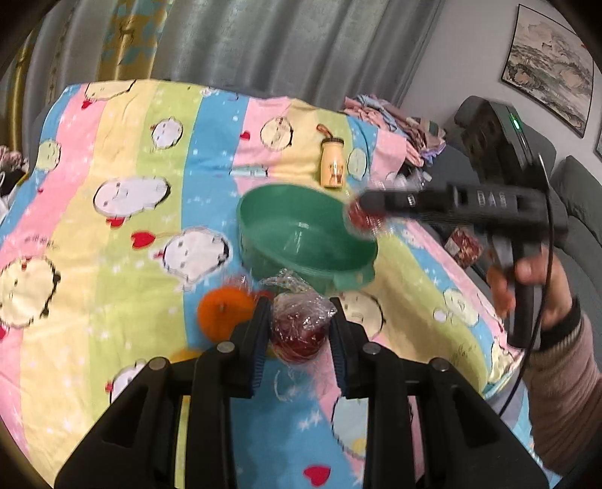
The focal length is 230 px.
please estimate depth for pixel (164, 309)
22.5 cm

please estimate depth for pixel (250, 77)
75.0 cm

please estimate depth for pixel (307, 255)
38.1 cm

